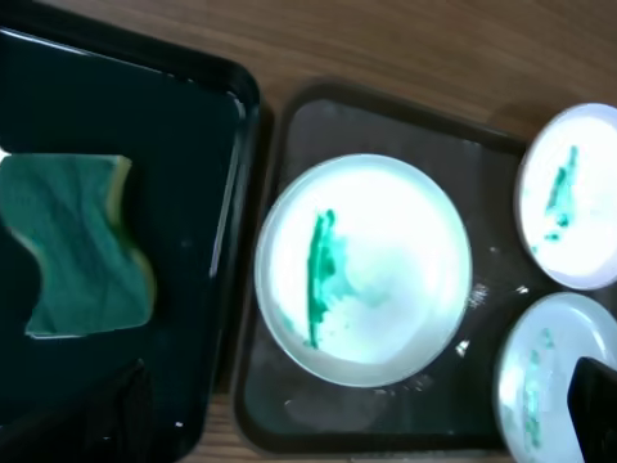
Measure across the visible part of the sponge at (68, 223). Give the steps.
Actual size ≈ 11.2 cm
Edge pixels: (54, 153), (92, 335)
Size in the image = sqrt((92 - 54)^2 + (335 - 153)^2) = 186 px
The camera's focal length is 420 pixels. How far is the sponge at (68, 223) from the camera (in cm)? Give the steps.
Distance = focal length * actual size / size in the image = 420 * 11.2 / 186 = 25.3 cm
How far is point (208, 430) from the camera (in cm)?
30.3
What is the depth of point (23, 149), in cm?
26.9
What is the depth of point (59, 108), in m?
0.277
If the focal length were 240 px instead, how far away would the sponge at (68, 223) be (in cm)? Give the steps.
Distance = focal length * actual size / size in the image = 240 * 11.2 / 186 = 14.5 cm
